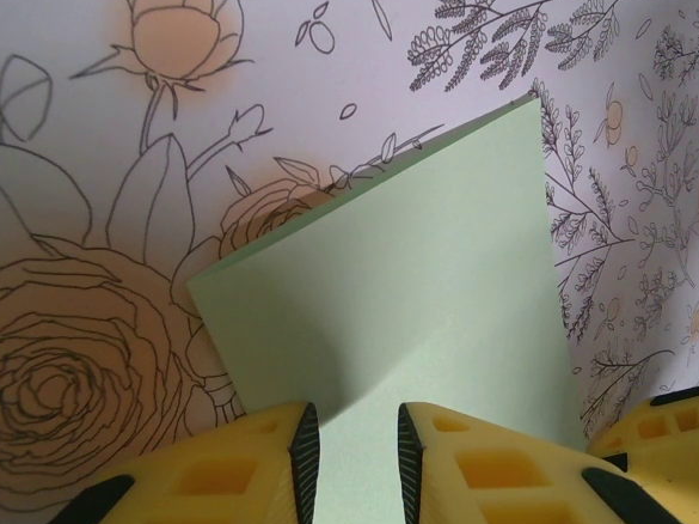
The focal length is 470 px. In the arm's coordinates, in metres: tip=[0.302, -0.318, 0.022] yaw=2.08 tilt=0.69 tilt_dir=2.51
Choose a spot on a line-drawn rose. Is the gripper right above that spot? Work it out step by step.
Line-drawn rose: pixel (79, 349)
Going straight down, the gripper lands at: (338, 409)
Error right in the image: about -0.046 m
Error up in the image: about 0.026 m
Image right, in the arm's axes = (cos(yaw), sin(yaw)) = (cos(2.08), sin(2.08)) = (-0.487, 0.873)
Image up, in the arm's axes = (-sin(yaw), cos(yaw)) = (-0.873, -0.487)
Move = error right * image right + error up * image up = -0.046 * (-0.487, 0.873) + 0.026 * (-0.873, -0.487) = (0.000, -0.053) m
New position = tip + move = (0.302, -0.318) + (0.000, -0.053) = (0.302, -0.371) m
Distance to move = sqrt(0.000^2 + (-0.053)^2) = 0.053 m
Lined up (within 0.02 m)? 0.053 >= 0.02, so no
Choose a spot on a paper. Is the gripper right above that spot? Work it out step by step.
Paper: pixel (385, 299)
Going straight down, the gripper lands at: (338, 409)
Error right in the image: about 0.011 m
Error up in the image: about 0.022 m
Image right, in the arm's axes = (cos(yaw), sin(yaw)) = (cos(2.08), sin(2.08)) = (-0.487, 0.873)
Image up, in the arm's axes = (-sin(yaw), cos(yaw)) = (-0.873, -0.487)
Move = error right * image right + error up * image up = 0.011 * (-0.487, 0.873) + 0.022 * (-0.873, -0.487) = (-0.025, -0.001) m
New position = tip + move = (0.302, -0.318) + (-0.025, -0.001) = (0.277, -0.319) m
Distance to move = sqrt((-0.025)^2 + (-0.001)^2) = 0.025 m
Lined up (within 0.02 m)? 0.025 >= 0.02, so no
